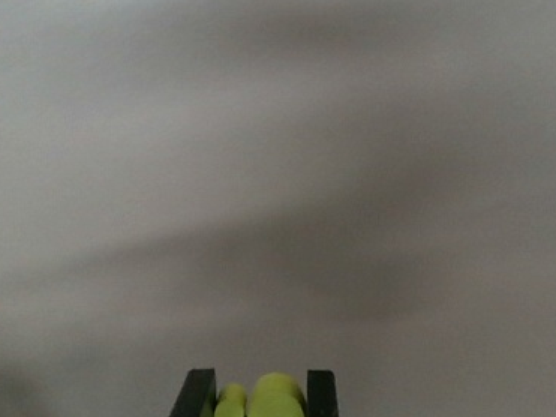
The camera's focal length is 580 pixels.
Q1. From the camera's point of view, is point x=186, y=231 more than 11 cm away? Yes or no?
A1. Yes

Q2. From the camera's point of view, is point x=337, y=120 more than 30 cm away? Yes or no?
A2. No

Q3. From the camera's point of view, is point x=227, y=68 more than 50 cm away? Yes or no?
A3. No

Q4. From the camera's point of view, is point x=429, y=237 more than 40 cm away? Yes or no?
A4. No

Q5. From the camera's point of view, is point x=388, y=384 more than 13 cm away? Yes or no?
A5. Yes

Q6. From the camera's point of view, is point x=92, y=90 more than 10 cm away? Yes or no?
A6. Yes

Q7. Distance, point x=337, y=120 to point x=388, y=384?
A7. 12.2 cm

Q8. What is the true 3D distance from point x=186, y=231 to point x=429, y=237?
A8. 9.7 cm

